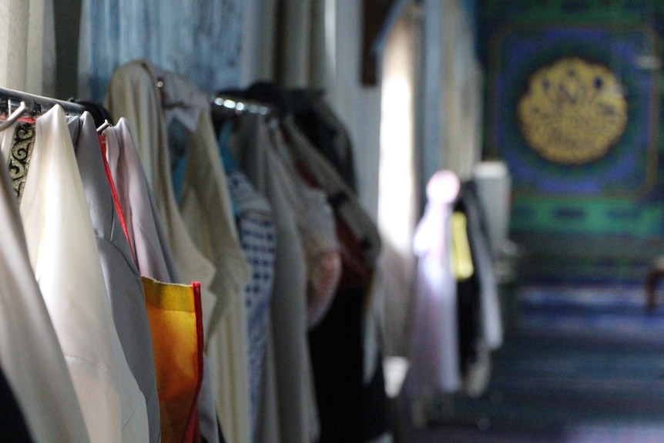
(1) How far does the beige garment near <156, 167> lie from the point of view of this shot?
[A] 1.99 metres
[B] 2.91 metres
Solution: B
